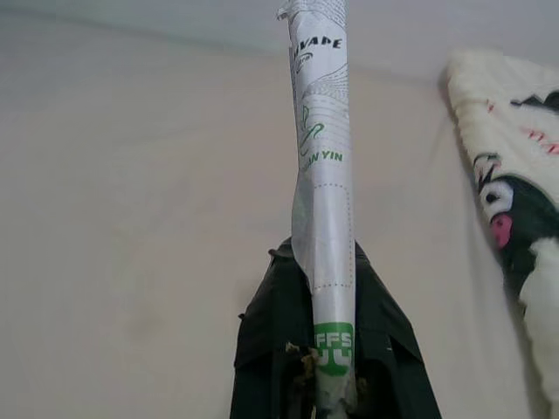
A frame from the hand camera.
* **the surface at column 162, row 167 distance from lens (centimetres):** 52
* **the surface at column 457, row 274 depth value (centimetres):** 41
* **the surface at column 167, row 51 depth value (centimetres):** 85
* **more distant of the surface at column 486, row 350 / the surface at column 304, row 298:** surface at column 486, row 350
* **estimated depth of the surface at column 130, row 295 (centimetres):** 36
